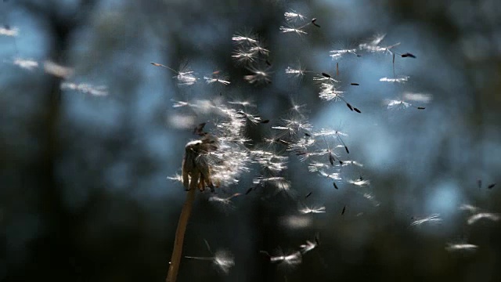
What's the depth of the floating dandelion seed at (x=219, y=260) in this frame in cm?

20.3

